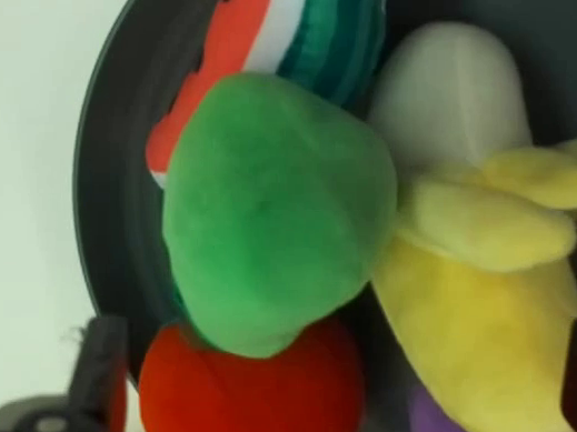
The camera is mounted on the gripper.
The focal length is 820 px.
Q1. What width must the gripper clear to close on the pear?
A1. 5.7 cm

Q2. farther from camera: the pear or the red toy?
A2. The red toy

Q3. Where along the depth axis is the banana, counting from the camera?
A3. 21.5 cm

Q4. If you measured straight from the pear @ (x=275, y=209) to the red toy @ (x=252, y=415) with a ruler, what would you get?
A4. 10.0 cm

